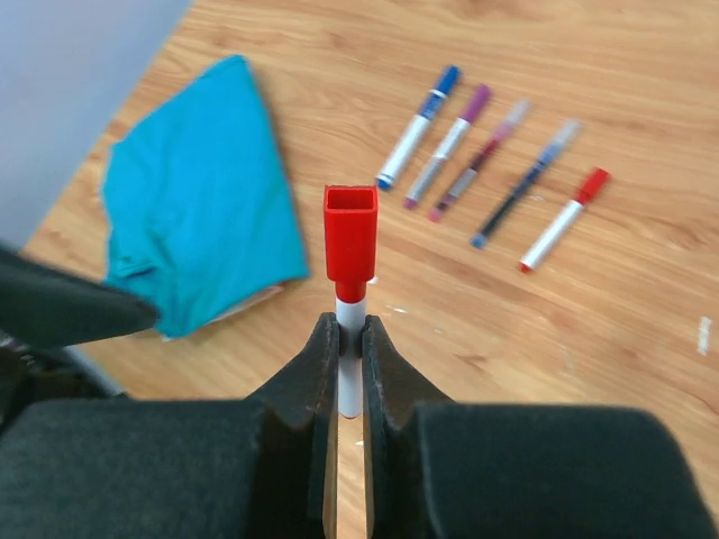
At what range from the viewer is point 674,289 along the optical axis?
317 mm

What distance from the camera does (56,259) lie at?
1.851 feet

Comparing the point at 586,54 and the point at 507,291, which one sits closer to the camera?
the point at 507,291

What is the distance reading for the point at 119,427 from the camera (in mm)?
33

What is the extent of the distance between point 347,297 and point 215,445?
0.093 meters

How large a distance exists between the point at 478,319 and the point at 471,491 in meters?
0.342

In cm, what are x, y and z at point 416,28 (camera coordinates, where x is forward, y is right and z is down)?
(48.3, 6.7, -26.5)

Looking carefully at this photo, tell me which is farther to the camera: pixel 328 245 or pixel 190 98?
pixel 190 98

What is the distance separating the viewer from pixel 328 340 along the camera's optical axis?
11.7cm

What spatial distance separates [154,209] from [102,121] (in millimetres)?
289

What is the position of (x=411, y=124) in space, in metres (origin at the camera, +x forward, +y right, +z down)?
(0.443, 0.056, -0.145)

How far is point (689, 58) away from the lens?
36.9 centimetres

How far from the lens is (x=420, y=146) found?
1.413ft

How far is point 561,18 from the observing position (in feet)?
1.392

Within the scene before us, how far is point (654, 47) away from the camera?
0.382 meters

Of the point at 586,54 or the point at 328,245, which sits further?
the point at 586,54

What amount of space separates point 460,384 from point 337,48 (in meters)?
0.404

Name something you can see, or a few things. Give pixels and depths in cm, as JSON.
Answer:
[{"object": "red pen cap", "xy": [349, 241], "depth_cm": 11.0}]
